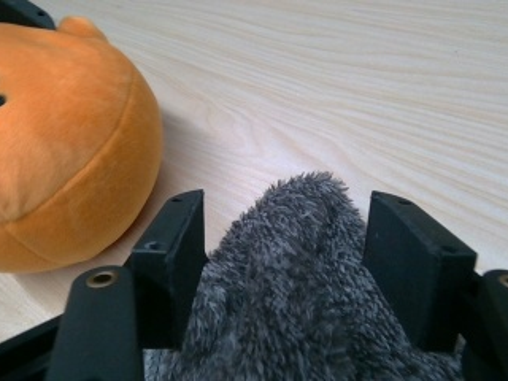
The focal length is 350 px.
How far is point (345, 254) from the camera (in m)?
0.12
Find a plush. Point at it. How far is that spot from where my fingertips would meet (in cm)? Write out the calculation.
Where the fingertips would meet: pixel (279, 210), depth ~ 11.2 cm
Plush: pixel (35, 175), depth ~ 13.2 cm
Ahead = object depth - fingertip depth = 13.2 - 11.2 = 2.0 cm
Right of the fingertips ~ -9.2 cm
Down from the fingertips ~ -1.2 cm
Total distance = sqrt(ahead**2 + right**2 + down**2) = sqrt(2.0**2 + (-9.2)**2 + (-1.2)**2) = 9.5 cm
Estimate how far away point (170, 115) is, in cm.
25.6
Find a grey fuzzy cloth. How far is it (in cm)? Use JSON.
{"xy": [292, 321], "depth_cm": 10.8}
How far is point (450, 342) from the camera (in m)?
0.07
